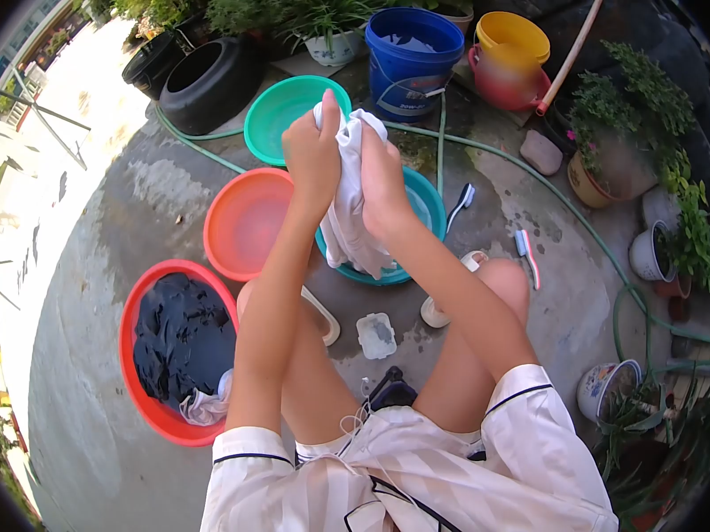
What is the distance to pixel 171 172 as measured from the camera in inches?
40.37

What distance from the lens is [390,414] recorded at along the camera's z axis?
45.8 cm

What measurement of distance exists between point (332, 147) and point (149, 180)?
1338 millimetres

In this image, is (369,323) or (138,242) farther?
(138,242)

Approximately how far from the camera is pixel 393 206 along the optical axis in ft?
0.771

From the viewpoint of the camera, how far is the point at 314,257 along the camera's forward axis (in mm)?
857

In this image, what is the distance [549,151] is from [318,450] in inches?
45.65

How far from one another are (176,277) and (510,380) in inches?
35.10

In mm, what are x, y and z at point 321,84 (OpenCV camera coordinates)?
(-121, -650, 820)

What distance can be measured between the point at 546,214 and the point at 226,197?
3.612ft

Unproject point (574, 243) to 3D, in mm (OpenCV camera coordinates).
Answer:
(790, -77, 748)

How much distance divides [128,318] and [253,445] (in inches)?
34.76

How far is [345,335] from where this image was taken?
2.550 feet

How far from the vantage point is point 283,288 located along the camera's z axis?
27.3 cm

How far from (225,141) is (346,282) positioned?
82.1cm

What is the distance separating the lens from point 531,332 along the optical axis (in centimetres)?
70.1

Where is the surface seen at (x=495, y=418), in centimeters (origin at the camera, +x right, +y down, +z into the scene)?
(15.0, 16.4, 23.1)

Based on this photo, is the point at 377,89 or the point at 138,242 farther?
the point at 138,242

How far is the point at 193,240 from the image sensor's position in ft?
3.029

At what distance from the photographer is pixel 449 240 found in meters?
0.805
